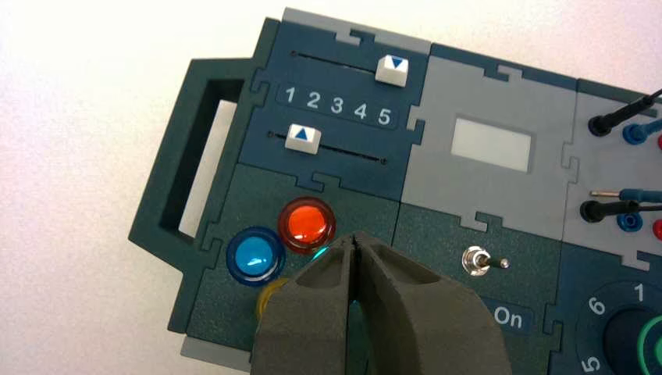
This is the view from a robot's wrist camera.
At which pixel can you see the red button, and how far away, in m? (307,223), 0.188 m
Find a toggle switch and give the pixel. (478,262)
